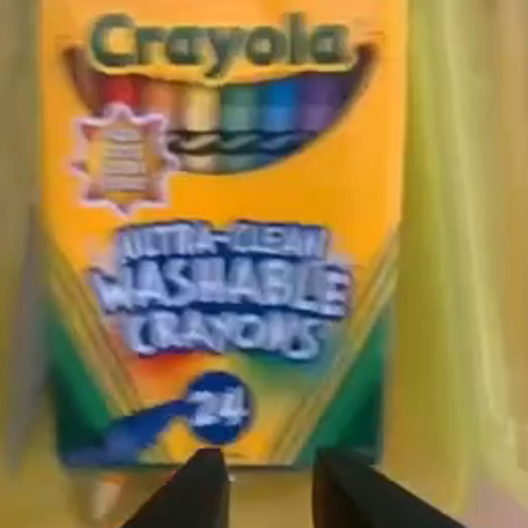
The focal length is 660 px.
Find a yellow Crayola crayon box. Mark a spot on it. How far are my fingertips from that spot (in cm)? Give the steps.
Where the fingertips would meet: at (280, 473), depth ~ 10.9 cm
Yellow Crayola crayon box: at (225, 113), depth ~ 12.9 cm
Ahead = object depth - fingertip depth = 12.9 - 10.9 = 2.0 cm
Right of the fingertips ~ -0.9 cm
Down from the fingertips ~ -6.7 cm
Distance = sqrt(ahead**2 + right**2 + down**2) = sqrt(2.0**2 + (-0.9)**2 + (-6.7)**2) = 7.0 cm
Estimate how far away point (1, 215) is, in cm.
17.4
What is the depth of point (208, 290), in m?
0.135
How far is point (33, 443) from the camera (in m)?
0.181
